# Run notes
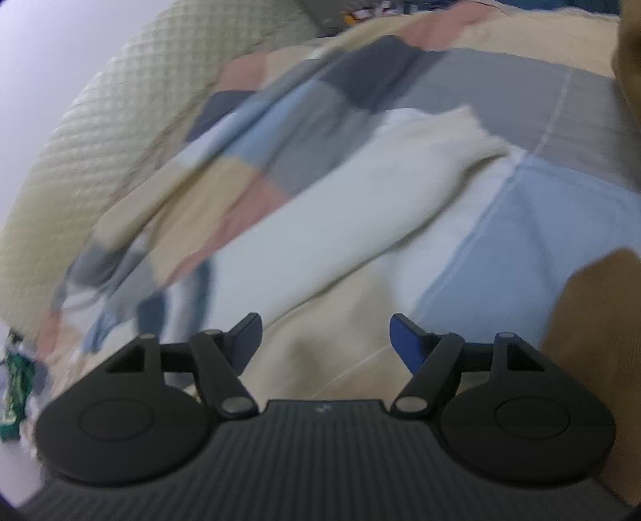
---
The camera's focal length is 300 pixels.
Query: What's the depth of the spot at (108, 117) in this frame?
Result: 70.0 cm or so.
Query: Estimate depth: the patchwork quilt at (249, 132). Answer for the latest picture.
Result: I'd say 46.4 cm.
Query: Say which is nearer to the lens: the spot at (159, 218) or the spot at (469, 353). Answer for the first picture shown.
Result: The spot at (469, 353).
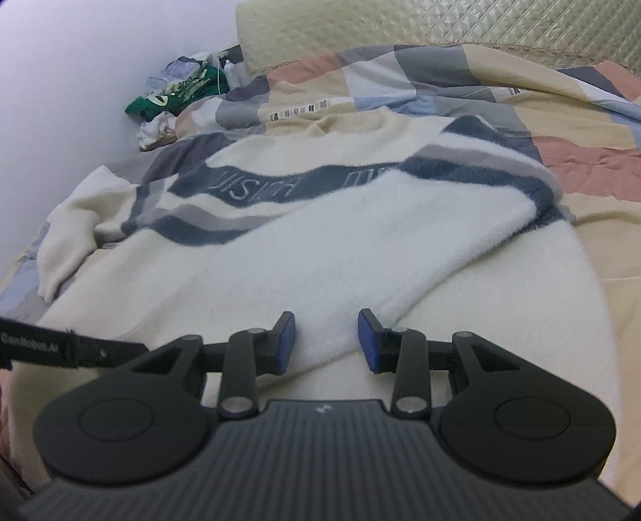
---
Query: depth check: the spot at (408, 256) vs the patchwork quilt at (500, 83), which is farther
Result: the patchwork quilt at (500, 83)
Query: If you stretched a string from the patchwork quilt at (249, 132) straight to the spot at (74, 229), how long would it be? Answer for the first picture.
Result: ~85.2 cm
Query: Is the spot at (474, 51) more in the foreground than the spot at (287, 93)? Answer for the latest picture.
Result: Yes.
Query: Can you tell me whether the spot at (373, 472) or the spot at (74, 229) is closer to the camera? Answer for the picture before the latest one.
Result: The spot at (373, 472), I think.
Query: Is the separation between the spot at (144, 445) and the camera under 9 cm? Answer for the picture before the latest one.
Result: Yes.
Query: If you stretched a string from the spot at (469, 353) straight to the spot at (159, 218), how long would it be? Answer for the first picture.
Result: Close to 59.2 cm.
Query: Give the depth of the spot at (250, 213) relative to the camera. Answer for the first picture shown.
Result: It's roughly 38.4 cm from the lens.
